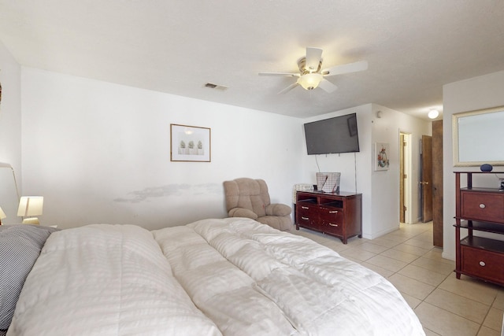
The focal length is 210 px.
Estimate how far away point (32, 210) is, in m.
1.81
